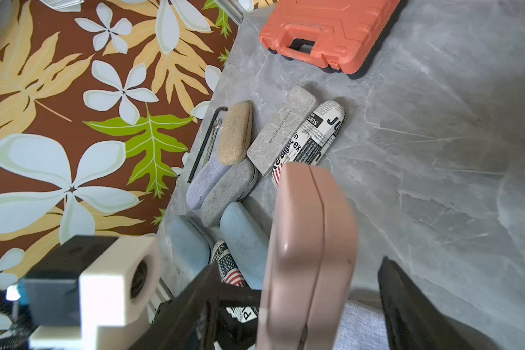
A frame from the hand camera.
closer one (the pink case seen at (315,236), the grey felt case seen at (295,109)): The pink case
